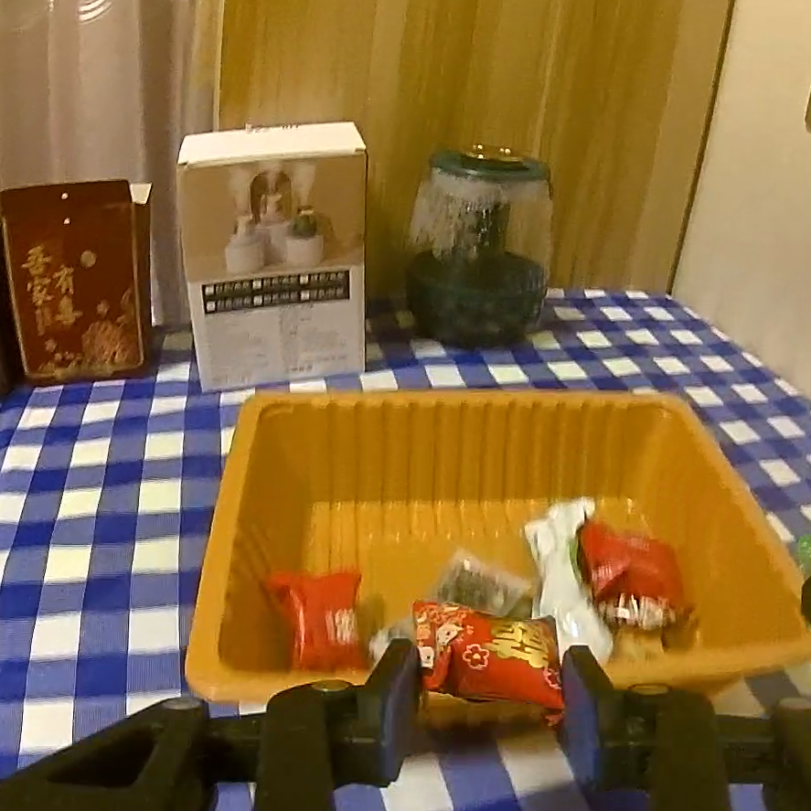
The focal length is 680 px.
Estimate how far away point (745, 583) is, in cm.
32.6
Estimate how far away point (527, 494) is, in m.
0.422
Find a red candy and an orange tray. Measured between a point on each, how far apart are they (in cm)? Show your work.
Red candy: at (473, 655), depth: about 15.1 cm
Orange tray: at (381, 485), depth: about 40.2 cm
Offset in the image plane: about 7.3 cm
Depth offset = 40.2 - 15.1 = 25.1 cm
Straight-line distance = sqrt(offset in the image plane^2 + depth offset^2) = sqrt(7.3^2 + 25.1^2) = 26.1 cm
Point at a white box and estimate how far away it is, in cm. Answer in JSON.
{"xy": [270, 205], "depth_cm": 41.9}
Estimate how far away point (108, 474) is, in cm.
39.4
